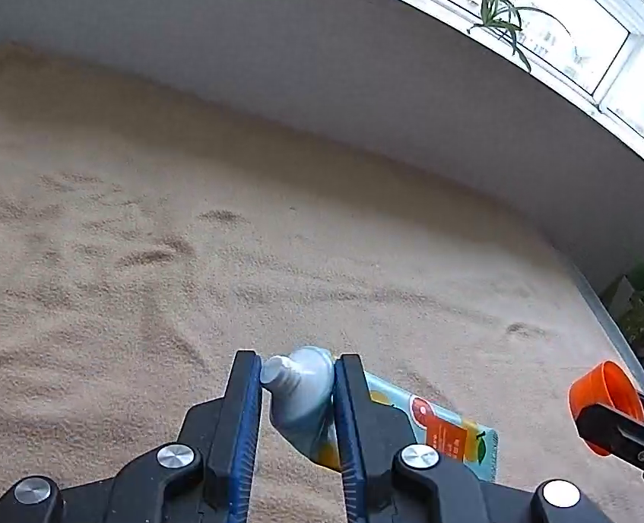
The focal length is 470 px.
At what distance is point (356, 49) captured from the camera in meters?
0.403

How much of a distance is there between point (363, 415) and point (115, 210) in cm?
22.6

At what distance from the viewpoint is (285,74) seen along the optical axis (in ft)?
1.346

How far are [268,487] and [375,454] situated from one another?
0.392ft

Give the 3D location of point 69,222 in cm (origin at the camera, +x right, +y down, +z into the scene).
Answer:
(-14.6, -2.2, 24.3)

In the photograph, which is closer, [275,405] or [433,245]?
[275,405]

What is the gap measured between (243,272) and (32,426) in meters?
0.152

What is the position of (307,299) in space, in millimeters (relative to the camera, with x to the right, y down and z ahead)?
(-9, 23, 285)

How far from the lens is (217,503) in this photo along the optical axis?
0.241 feet

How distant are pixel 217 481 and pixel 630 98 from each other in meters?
1.828

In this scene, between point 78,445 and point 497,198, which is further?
point 497,198

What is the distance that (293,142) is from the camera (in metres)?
0.428

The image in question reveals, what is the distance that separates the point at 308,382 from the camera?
0.373ft

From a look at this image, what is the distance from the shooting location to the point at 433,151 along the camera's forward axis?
1.632 ft

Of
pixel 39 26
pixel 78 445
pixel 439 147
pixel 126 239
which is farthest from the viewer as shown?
pixel 439 147

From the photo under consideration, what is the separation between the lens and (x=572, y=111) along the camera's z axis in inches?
19.01

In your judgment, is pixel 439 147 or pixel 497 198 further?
pixel 497 198

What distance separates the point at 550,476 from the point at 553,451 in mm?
23

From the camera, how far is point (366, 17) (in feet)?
1.258

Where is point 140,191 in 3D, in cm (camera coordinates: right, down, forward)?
(-11.8, -4.5, 28.8)

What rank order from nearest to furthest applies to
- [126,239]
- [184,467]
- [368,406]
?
1. [184,467]
2. [368,406]
3. [126,239]

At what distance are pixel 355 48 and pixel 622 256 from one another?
591 mm

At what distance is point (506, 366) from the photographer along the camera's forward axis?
1.074ft
